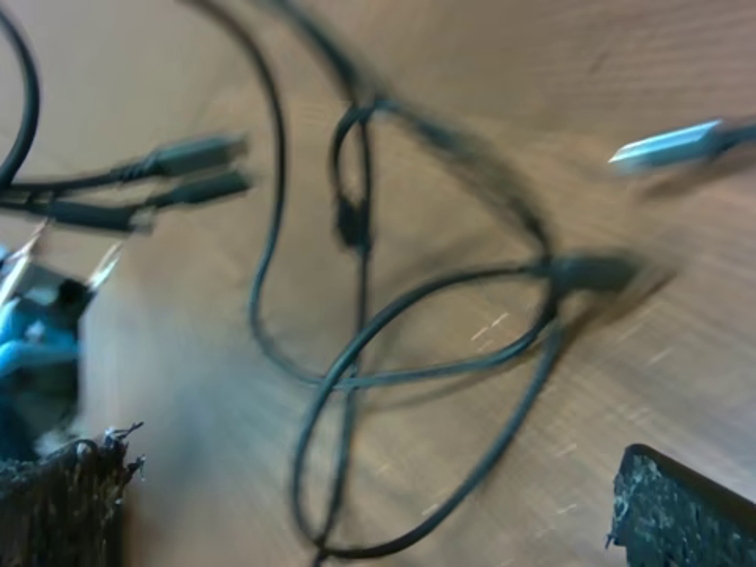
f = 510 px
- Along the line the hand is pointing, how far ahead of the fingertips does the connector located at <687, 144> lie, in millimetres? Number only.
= 112
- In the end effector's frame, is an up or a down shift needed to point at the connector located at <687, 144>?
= up
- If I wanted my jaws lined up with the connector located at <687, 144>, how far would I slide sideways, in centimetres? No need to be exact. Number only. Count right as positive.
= +11
